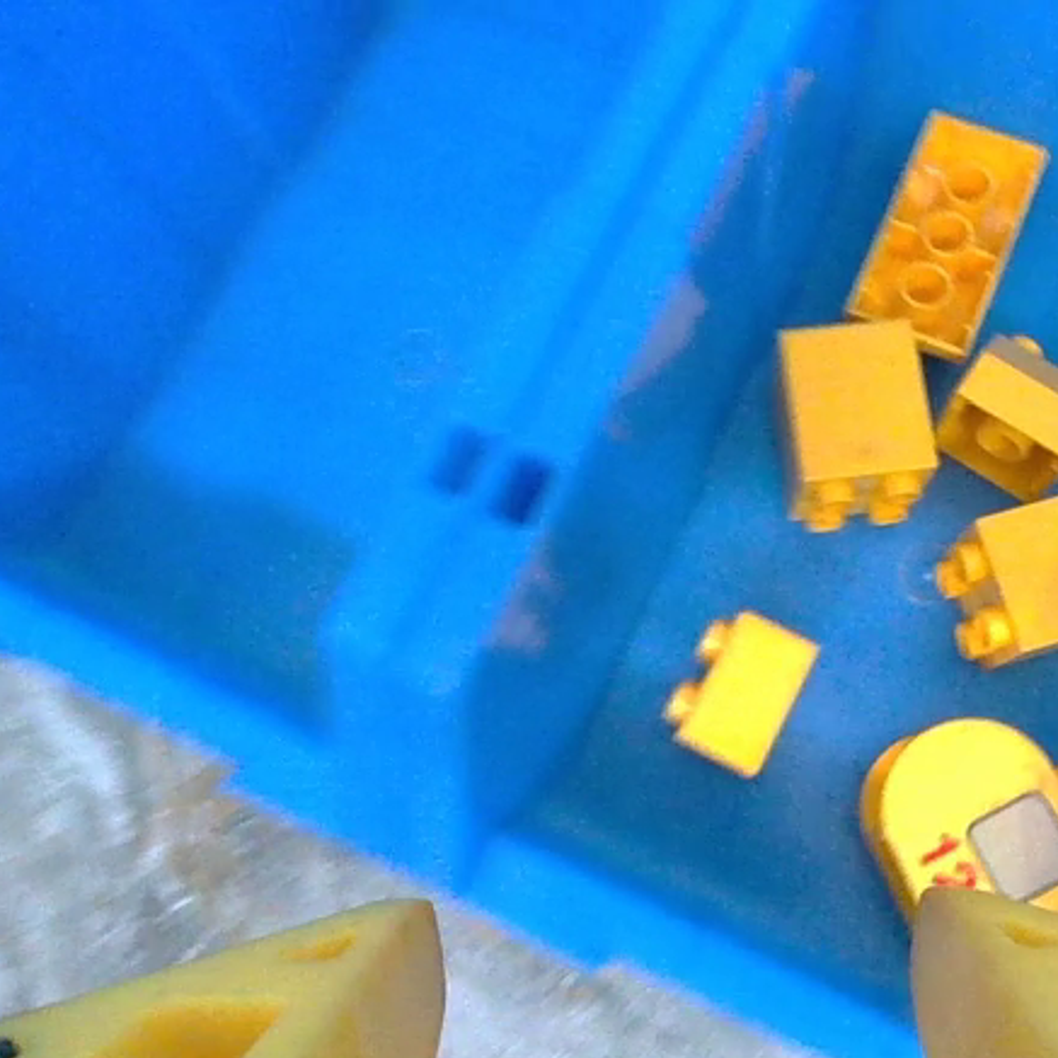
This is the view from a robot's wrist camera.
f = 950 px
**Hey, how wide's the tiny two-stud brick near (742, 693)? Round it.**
approx. 0.02 metres

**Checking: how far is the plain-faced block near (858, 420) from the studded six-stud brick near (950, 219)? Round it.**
approx. 0.07 metres

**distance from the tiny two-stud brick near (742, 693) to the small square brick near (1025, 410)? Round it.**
approx. 0.09 metres

